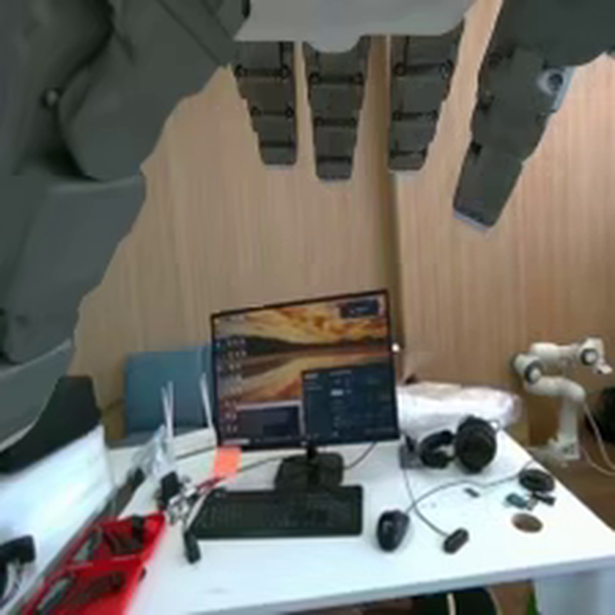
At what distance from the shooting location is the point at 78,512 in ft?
3.750

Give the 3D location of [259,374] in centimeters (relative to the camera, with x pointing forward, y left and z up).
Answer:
(112.4, 15.5, -15.4)

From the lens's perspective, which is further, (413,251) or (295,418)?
(413,251)

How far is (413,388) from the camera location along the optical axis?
4.051 ft

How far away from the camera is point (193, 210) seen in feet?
8.835

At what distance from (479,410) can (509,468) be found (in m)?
0.161

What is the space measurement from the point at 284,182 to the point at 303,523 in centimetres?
206.9

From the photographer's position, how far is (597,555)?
727mm

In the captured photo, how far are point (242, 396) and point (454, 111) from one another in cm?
212.1

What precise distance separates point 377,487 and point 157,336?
2155 millimetres

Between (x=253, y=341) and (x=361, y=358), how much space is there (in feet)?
1.051

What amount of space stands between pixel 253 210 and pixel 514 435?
217.4 cm

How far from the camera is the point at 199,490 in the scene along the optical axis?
1126 mm

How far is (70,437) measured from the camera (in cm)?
116.7

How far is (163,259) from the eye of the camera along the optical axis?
271.0cm

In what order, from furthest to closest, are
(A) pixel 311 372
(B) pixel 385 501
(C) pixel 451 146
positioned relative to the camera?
(C) pixel 451 146 → (A) pixel 311 372 → (B) pixel 385 501

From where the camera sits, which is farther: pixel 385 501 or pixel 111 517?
pixel 111 517

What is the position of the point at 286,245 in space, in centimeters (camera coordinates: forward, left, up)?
(270.2, 17.6, 32.7)

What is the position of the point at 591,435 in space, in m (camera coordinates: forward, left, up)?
(2.702, -2.031, -0.705)

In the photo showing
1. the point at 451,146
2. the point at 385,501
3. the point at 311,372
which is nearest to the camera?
the point at 385,501

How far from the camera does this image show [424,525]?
2.835 ft

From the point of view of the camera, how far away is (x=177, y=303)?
8.935 ft

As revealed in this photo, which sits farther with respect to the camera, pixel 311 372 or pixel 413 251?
pixel 413 251
